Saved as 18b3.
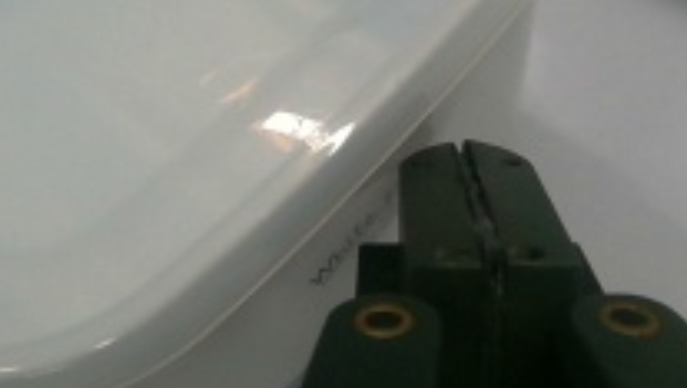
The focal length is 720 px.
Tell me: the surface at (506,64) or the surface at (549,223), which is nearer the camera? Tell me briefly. Closer: the surface at (549,223)
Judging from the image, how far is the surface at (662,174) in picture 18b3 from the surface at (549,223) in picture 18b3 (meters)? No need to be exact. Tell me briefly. Looks like 0.07 m.
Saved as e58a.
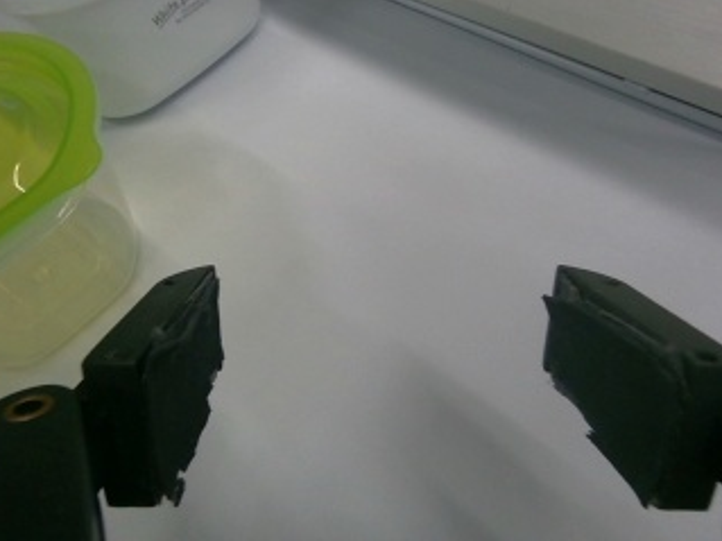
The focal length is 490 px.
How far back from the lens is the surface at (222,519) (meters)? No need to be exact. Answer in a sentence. The camera is 0.13 m from the surface at (222,519).
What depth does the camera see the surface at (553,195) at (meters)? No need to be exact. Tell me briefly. Depth: 0.18 m.
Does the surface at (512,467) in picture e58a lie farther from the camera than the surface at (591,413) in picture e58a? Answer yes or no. Yes.
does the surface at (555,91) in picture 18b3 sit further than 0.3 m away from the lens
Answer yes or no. No.
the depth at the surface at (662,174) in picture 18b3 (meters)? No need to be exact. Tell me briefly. Looks like 0.14 m.
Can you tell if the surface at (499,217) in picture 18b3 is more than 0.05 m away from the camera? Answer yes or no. Yes.
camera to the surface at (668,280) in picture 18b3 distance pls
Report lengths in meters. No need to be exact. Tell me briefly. Around 0.13 m.
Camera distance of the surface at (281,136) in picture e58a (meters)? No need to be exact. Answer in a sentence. The depth is 0.21 m.
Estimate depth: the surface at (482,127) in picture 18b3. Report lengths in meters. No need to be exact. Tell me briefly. Maybe 0.15 m.
